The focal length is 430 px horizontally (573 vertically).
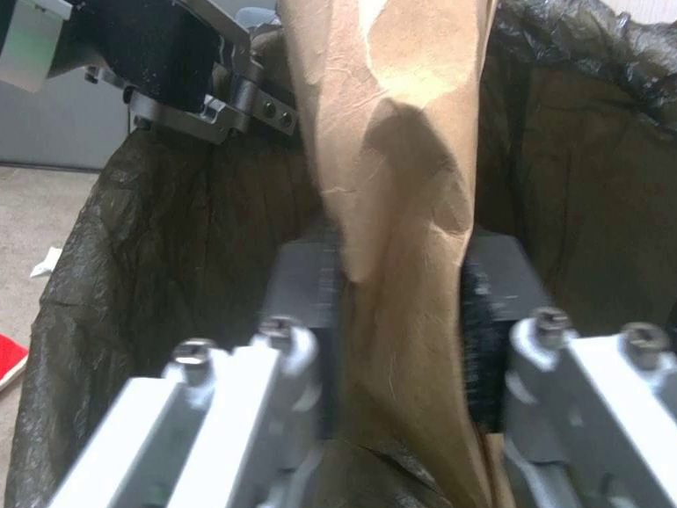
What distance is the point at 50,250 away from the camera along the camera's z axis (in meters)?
0.94

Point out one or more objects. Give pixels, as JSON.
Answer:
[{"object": "paper", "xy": [396, 136]}, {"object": "liner", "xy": [616, 171]}]

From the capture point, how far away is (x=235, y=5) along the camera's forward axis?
158.8 centimetres

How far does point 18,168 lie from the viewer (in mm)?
1330

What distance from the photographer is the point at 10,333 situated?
2.238ft

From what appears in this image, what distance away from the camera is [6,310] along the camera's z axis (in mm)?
728

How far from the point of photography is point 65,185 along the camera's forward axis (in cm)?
127.6

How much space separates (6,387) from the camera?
1.950 feet
